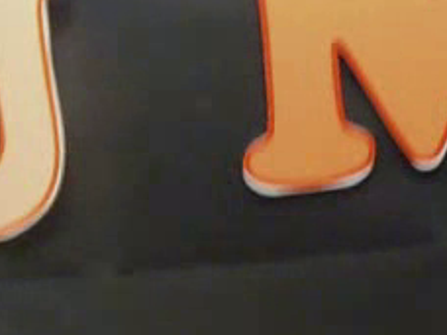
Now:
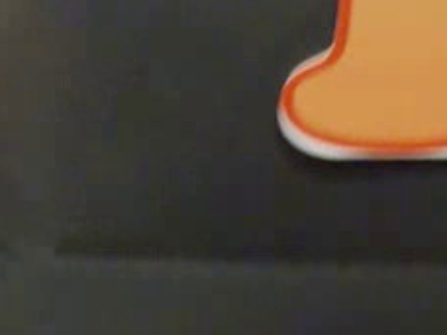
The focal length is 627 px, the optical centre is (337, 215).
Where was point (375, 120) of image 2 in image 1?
[295, 171]
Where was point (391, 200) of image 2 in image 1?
[312, 215]
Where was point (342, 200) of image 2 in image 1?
[284, 218]
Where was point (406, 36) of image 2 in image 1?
[305, 122]
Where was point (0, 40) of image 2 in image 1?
[81, 142]
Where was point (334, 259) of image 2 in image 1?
[286, 255]
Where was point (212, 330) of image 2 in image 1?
[218, 312]
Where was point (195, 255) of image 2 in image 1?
[204, 262]
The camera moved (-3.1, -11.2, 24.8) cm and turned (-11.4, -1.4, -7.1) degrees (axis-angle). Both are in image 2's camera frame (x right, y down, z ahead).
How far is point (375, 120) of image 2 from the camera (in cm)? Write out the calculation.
Same point in image 1: (295, 171)
Lens distortion: too large to triangulate
Estimated depth ~ 31.3 cm
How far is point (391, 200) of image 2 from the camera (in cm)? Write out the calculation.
Same point in image 1: (312, 215)
Lens distortion: small
With the camera's turn undone = (312, 215) rotated by (11.4, 1.4, 7.1) degrees = (335, 87)
Parallax in y = 87 - 200 = -113 px
Pixels from centre = 87 - 215 = -128 px
Depth = (focal length * move down - pixels from centre * move ahead) / parallax = (627 * (-11.2) - (-128) * 24.8) / (-113) = (-7022.4 - (-3174.4)) / (-113) = -3848 / (-113) = 34.1 cm
